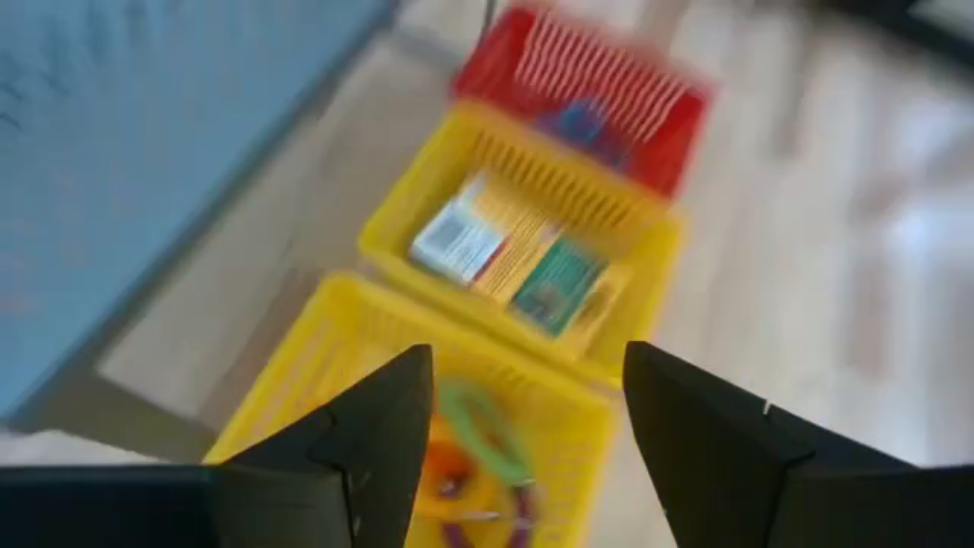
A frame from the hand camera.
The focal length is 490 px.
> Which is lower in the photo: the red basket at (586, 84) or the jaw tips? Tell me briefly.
The jaw tips are lower in the photo.
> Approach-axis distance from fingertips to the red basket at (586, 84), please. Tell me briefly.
The red basket at (586, 84): 29.2 centimetres.
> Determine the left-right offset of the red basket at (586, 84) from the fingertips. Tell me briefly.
6.0 centimetres right, more or less.
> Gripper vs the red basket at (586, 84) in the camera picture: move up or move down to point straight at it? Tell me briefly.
Shift up, then it points at the red basket at (586, 84).
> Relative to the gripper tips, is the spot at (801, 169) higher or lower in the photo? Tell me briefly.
The spot at (801, 169) is higher in the photo.
